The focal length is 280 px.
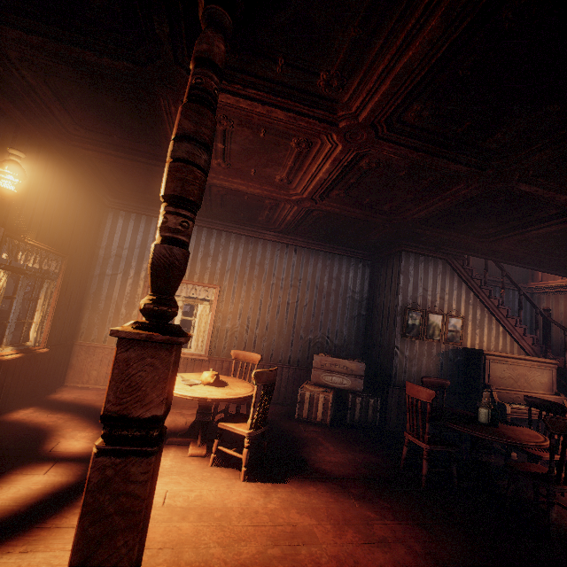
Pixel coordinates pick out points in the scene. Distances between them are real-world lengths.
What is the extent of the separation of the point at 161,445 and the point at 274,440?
326 cm

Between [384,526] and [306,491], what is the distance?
83 cm

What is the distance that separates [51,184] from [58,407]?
11.4 ft

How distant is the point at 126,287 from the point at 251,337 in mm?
2921

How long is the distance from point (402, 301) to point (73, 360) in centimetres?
693

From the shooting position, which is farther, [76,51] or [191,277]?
[191,277]

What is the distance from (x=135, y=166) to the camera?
14.9ft

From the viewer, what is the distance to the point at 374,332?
684 centimetres

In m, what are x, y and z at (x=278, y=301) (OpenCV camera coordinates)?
(-0.12, 0.44, 6.84)

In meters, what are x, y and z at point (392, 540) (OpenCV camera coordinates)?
(0.99, 2.34, 2.58)

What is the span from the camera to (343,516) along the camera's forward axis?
111 inches

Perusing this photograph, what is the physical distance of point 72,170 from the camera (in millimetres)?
4590

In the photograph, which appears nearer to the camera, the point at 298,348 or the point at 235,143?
the point at 235,143

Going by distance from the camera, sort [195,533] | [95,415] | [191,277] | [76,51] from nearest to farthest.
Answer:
1. [195,533]
2. [76,51]
3. [95,415]
4. [191,277]

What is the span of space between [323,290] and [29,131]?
590cm

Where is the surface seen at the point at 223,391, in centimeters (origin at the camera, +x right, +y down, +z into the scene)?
(-79, 143, 377)

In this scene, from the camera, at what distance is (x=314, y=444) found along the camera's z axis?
449 cm

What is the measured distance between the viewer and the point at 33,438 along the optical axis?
3453 millimetres

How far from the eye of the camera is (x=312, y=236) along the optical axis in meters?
6.76

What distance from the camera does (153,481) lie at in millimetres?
1500

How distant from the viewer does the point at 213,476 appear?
3.20 meters

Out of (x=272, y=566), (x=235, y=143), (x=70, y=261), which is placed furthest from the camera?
(x=70, y=261)
